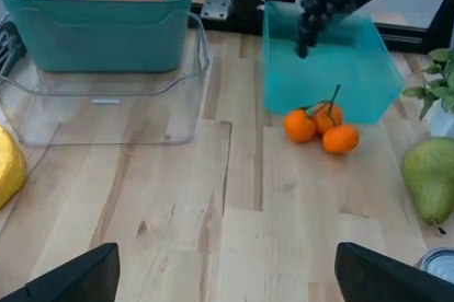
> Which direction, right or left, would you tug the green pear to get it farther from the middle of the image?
right
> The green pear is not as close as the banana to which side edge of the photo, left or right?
left
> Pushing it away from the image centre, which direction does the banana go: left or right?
left
